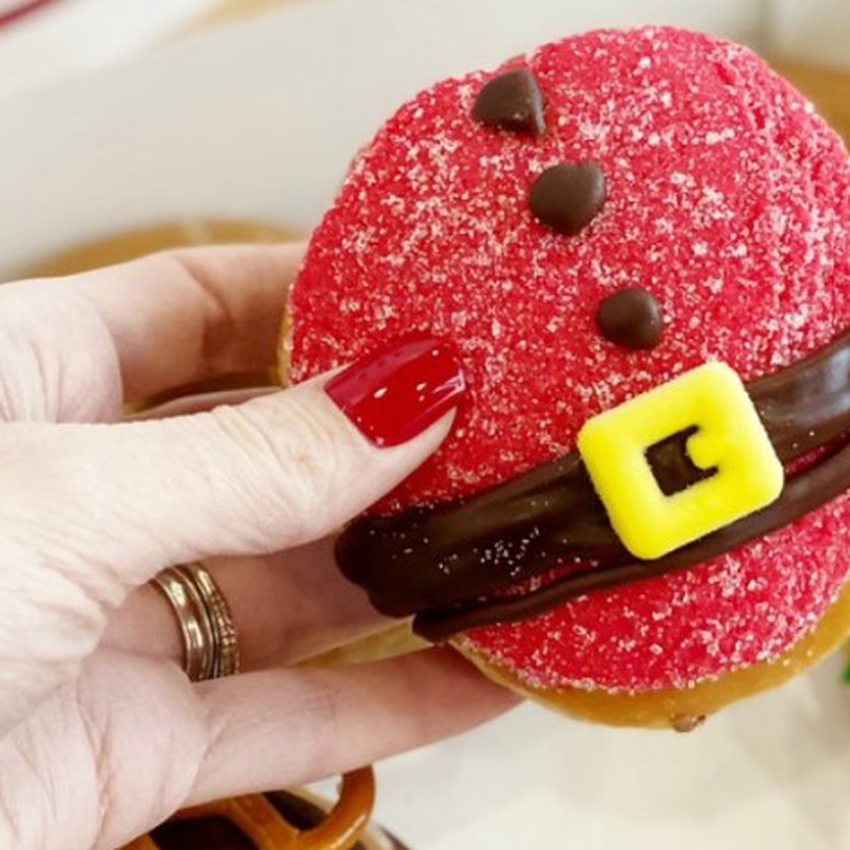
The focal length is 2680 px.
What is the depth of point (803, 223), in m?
0.329
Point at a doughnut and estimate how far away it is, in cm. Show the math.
Pixel: (631, 374)
Edge pixels: (548, 46), (714, 707)
Apparent span = √((714 - 548)² + (707 - 46)²) = 682 px
True span ≈ 8.3 cm
Distance = focal length · true span / apparent span = 2680 · 8.3 / 682 = 32.6 cm
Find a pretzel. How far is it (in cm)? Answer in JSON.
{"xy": [276, 849], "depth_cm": 36.5}
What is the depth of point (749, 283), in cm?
32.4
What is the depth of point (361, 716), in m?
0.374
